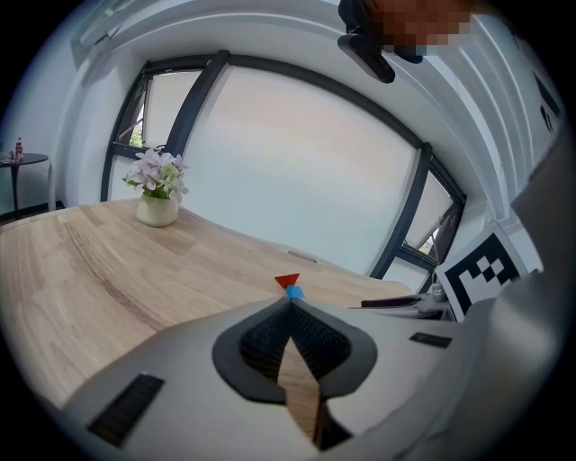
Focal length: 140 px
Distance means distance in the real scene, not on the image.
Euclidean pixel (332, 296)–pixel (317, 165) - 0.724 metres
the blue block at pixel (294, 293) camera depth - 0.259 metres
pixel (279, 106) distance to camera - 0.675 metres
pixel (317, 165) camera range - 0.773 metres
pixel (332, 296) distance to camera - 0.316 metres
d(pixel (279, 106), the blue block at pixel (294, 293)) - 0.977 metres
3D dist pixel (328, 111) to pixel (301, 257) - 0.906 metres
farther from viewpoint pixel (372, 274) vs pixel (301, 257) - pixel (372, 274)
